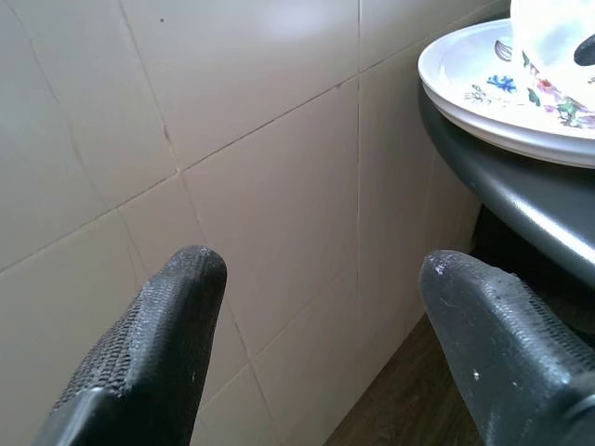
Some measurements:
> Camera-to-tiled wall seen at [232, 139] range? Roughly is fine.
roughly 10 inches
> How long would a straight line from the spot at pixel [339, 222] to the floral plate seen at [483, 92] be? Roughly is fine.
roughly 8 inches
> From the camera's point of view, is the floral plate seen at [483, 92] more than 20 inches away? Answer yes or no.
no
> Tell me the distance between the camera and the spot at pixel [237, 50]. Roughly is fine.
roughly 9 inches
